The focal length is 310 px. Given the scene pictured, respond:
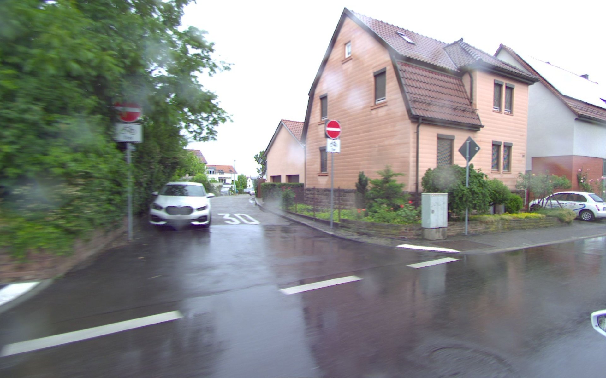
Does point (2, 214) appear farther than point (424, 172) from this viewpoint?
No

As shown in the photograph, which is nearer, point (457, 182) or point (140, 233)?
point (140, 233)

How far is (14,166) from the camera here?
15.8 ft

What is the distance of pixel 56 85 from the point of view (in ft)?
17.5

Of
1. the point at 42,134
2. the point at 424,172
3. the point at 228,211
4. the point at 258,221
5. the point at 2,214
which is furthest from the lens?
the point at 228,211

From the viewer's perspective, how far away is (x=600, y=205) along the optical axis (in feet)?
55.9

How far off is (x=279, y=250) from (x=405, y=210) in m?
18.0

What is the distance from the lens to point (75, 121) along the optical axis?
218 inches

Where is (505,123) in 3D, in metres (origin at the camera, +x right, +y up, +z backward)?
(9.96, 3.26, -15.50)

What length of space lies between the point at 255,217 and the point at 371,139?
6.06m

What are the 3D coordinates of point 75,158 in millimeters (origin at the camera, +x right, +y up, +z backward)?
(-3962, 542, -5363)

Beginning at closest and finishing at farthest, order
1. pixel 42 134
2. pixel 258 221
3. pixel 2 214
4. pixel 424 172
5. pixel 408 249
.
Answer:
pixel 2 214, pixel 42 134, pixel 408 249, pixel 424 172, pixel 258 221

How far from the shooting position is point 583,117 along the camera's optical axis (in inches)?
785

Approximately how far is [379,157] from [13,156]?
38.1 ft

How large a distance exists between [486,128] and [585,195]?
7970 mm

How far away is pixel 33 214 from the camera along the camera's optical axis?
15.9 feet

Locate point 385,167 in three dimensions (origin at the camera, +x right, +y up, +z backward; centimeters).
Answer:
(287, 83, -1117)

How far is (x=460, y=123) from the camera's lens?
44.2 feet

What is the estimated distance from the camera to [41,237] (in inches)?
183

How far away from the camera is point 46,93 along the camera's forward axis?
525 centimetres

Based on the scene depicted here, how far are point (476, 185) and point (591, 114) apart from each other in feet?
55.6

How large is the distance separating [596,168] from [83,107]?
29125mm

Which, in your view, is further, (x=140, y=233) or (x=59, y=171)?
(x=140, y=233)
